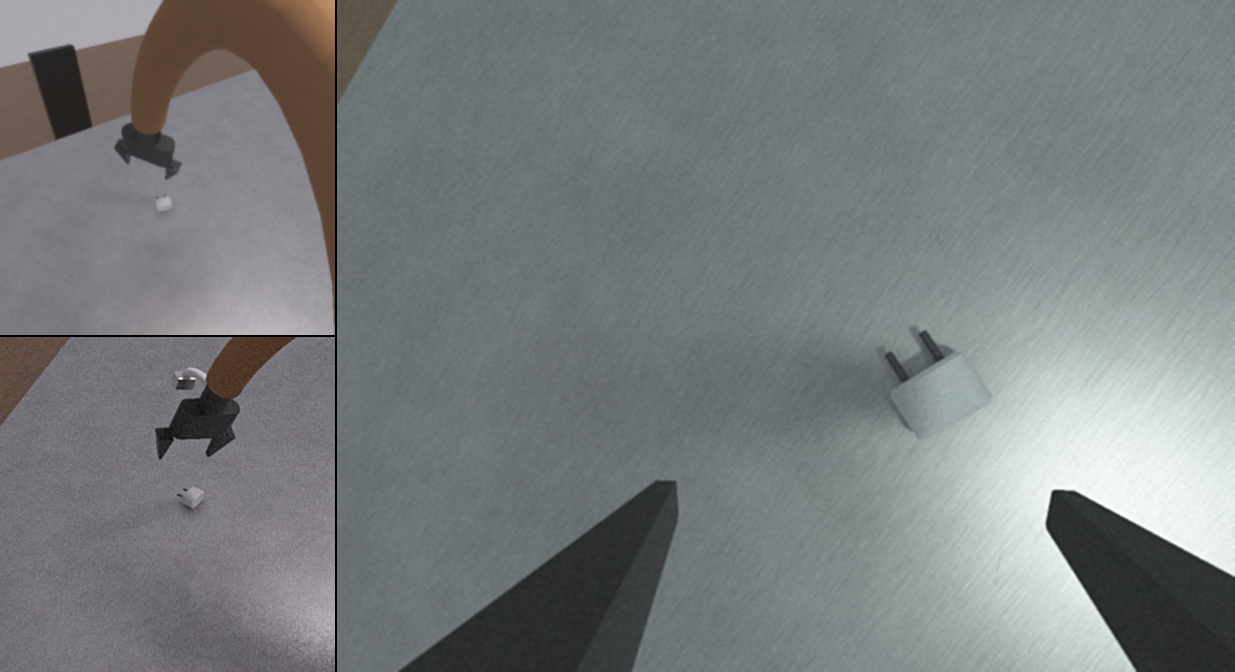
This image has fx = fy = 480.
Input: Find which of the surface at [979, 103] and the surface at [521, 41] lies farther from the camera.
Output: The surface at [521, 41]
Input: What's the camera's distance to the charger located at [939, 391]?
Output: 213 millimeters
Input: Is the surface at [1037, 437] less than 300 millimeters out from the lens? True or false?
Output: True
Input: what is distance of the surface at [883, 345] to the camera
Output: 242 millimeters
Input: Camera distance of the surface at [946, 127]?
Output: 244 millimeters
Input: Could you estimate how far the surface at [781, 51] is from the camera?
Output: 273 millimeters
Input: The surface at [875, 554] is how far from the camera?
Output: 234 millimeters
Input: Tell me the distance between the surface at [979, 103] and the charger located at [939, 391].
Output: 148 millimeters
